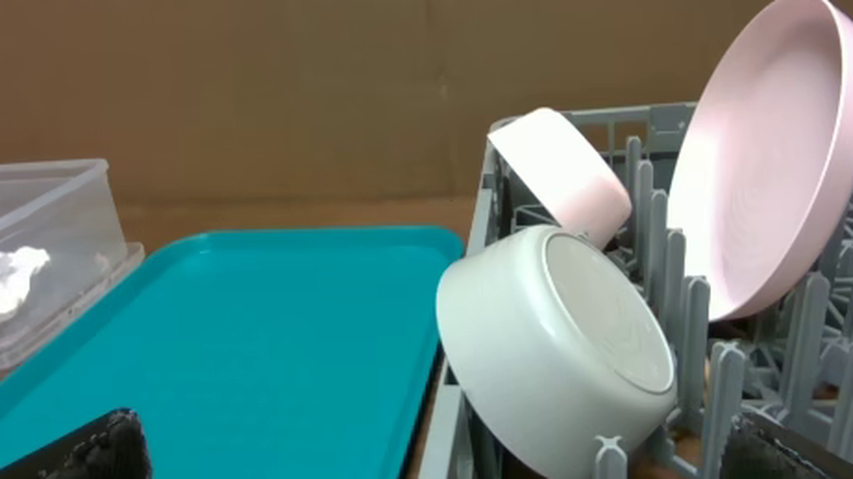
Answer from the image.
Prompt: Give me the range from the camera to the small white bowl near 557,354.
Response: 0.222 metres

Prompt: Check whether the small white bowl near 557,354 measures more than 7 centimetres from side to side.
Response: Yes

